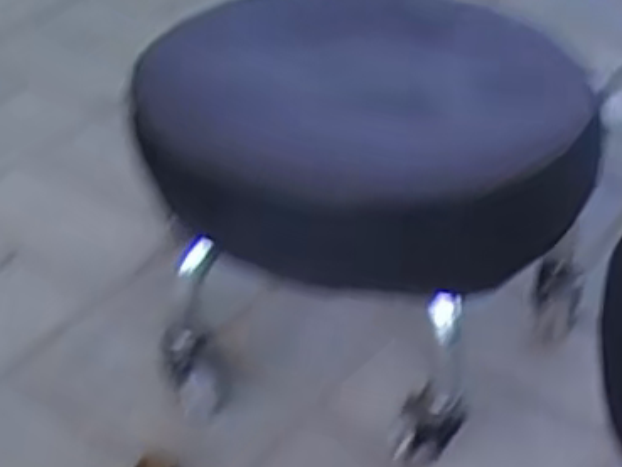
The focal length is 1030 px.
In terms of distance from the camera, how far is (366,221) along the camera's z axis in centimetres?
62.5

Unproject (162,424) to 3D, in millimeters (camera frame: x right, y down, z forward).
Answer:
(-102, 131, 719)

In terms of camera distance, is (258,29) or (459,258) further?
(258,29)

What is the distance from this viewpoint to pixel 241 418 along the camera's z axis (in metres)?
0.73

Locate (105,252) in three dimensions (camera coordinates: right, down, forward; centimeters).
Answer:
(-16.5, 1.5, 84.5)

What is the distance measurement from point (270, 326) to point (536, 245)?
22.8cm

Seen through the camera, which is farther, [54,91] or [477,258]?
[54,91]

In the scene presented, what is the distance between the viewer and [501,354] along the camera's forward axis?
2.599ft

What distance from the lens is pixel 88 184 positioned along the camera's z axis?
0.91 m

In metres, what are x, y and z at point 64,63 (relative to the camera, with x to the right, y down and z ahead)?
(-0.248, -0.172, 1.059)

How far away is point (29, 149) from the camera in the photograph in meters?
0.96

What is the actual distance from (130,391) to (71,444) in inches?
2.14

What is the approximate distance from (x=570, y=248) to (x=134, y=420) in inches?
13.65

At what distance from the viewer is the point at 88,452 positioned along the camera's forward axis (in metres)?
0.70

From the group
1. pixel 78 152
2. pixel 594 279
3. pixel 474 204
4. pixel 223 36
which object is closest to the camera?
pixel 474 204

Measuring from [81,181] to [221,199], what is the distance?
0.31 meters

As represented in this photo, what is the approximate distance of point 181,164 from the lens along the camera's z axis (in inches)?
25.26

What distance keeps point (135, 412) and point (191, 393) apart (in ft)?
0.13

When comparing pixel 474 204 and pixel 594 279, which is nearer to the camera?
pixel 474 204

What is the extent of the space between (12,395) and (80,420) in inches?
1.99

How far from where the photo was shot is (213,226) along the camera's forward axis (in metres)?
0.66

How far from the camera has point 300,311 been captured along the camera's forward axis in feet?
2.52

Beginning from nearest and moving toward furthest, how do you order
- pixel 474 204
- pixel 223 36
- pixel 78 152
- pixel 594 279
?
pixel 474 204
pixel 223 36
pixel 594 279
pixel 78 152
